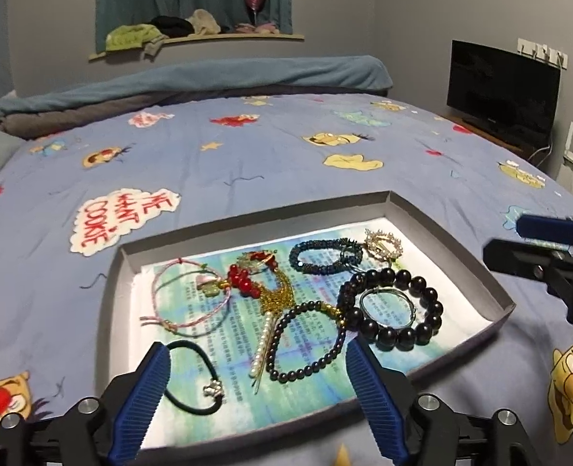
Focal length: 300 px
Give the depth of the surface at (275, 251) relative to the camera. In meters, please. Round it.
0.28 m

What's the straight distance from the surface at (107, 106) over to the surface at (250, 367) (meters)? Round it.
1.09 m

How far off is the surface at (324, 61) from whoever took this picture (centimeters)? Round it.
115 cm

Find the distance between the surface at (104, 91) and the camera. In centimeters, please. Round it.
87 cm

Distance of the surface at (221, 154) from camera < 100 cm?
Yep

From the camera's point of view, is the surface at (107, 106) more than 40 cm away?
Yep

